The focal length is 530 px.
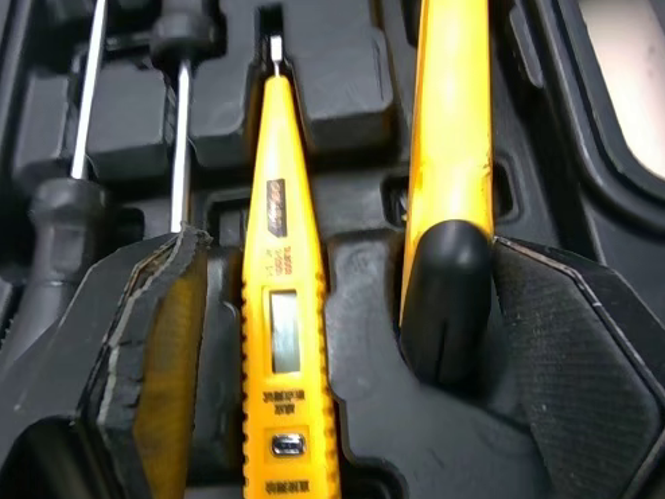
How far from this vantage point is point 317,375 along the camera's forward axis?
105mm

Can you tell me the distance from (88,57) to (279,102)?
0.06 meters

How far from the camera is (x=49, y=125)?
13.6cm

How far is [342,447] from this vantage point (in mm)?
101

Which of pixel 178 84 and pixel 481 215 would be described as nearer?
pixel 481 215

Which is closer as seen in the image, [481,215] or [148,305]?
[148,305]

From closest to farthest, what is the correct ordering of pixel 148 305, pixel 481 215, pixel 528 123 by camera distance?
pixel 148 305 → pixel 481 215 → pixel 528 123

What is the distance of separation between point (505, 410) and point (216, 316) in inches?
2.41

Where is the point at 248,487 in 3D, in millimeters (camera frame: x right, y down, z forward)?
(-16, 45, 99)

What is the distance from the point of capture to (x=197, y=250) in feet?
0.31

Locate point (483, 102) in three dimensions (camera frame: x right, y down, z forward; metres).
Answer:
(0.029, -0.028, 0.103)

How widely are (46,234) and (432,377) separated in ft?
0.30

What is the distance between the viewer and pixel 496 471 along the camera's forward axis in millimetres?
94

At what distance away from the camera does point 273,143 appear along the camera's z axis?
0.412 ft

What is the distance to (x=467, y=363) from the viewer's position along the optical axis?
99 mm

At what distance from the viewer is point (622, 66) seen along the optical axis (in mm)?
155

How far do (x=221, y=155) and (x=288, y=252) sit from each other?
34 mm

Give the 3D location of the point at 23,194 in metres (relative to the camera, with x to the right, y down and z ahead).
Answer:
(-0.079, -0.014, 0.132)

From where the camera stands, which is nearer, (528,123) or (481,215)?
(481,215)

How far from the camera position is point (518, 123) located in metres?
0.13

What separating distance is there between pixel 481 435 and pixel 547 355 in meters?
0.02

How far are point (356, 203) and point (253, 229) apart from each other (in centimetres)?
2.6

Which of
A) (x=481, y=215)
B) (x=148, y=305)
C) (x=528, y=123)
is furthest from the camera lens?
(x=528, y=123)
